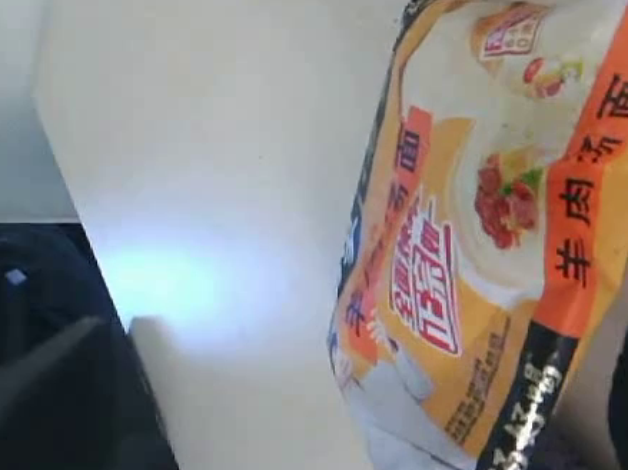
the bag at pixel (518, 147) side relative to gripper (left/right): Right.
Wrist image vertical direction from the gripper's centerline for the bag at pixel (518, 147): Up.
jaw tips to the bag at pixel (518, 147) forward along the gripper's pointing direction: 63 mm.
